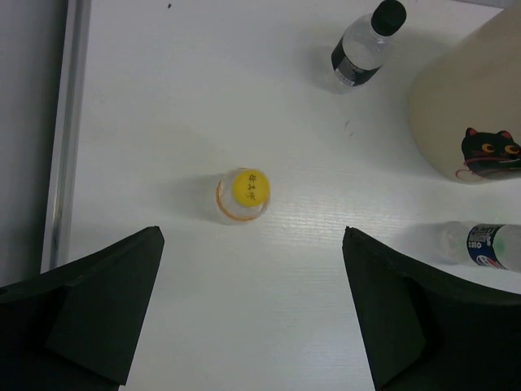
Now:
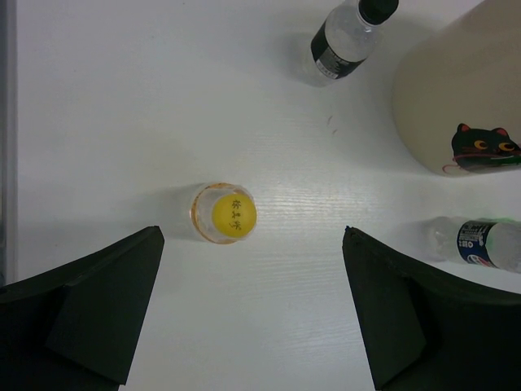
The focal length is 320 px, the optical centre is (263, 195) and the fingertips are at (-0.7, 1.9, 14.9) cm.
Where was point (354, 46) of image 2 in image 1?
[368, 55]
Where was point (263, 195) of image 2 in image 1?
[282, 194]
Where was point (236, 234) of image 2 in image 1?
[251, 206]
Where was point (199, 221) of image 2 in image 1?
[222, 201]
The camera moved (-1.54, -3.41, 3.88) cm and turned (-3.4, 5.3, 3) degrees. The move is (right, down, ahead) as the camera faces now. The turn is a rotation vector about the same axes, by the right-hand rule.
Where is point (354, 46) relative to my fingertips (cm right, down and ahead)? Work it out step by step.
Match in image 1: (368, 55)
Lens distortion: small
Corrected for the turn = (368, 55) rotated by (3.4, -5.3, -3) degrees = (331, 31)
Parallax in x = 331 - 354 = -23 px
Pixels from centre = 331 - 263 = 68 px
Depth = (focal length * move right - pixels from centre * move ahead) / parallax = (320 * (-1.54) - 68 * 3.88) / (-23) = (-492.8 - 263.84) / (-23) = -756.64 / (-23) = 32.9 cm
Right of the camera ~ 9.5 cm
Down from the camera ~ -15.6 cm
Offset = (right, down, depth) - fingertips = (9.5, -15.6, 32.9) - (-0.7, 1.9, 14.9) = (10.2, -17.5, 18.0) cm
Is that point where the fingertips would close? no
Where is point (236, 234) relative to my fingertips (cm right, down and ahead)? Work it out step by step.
Match in image 1: (251, 206)
Lens distortion: small
Corrected for the turn = (251, 206) rotated by (3.4, -5.3, -3) degrees = (221, 188)
Parallax in y = 188 - 234 = -46 px
Pixels from centre = 188 - 195 = -7 px
Depth = (focal length * move down - pixels from centre * move ahead) / parallax = (320 * (-3.41) - (-7) * 3.88) / (-46) = (-1091.2 - (-27.16)) / (-46) = -1064.04 / (-46) = 23.1 cm
Right of the camera = (x - centre x) * depth / focal length = (236 - 263) * 23.1 / 320 = -1.9 cm
Down from the camera = (y - centre y) * depth / focal length = (234 - 195) * 23.1 / 320 = 2.8 cm
Offset = (right, down, depth) - fingertips = (-1.9, 2.8, 23.1) - (-0.7, 1.9, 14.9) = (-1.2, 0.9, 8.2) cm
Is that point where the fingertips would close? no
